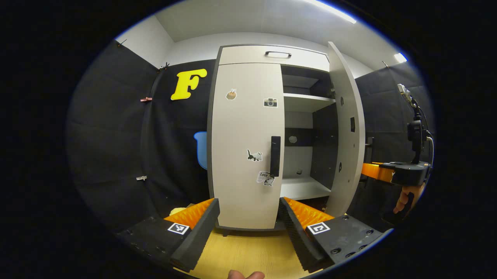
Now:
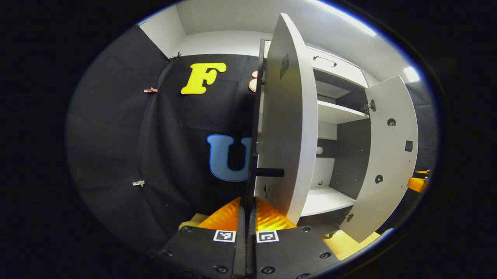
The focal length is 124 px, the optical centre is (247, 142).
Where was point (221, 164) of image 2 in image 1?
hidden
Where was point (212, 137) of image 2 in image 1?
[198, 134]
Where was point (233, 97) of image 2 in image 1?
hidden
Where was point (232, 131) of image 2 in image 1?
hidden
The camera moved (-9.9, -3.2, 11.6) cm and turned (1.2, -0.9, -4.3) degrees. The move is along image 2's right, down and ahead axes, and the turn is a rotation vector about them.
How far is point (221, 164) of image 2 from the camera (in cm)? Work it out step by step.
In image 1: hidden, so can't triangulate
Depth by eye ≈ 51.2 cm
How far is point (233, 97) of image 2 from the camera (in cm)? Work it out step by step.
In image 1: hidden, so can't triangulate
Depth by eye ≈ 50.9 cm
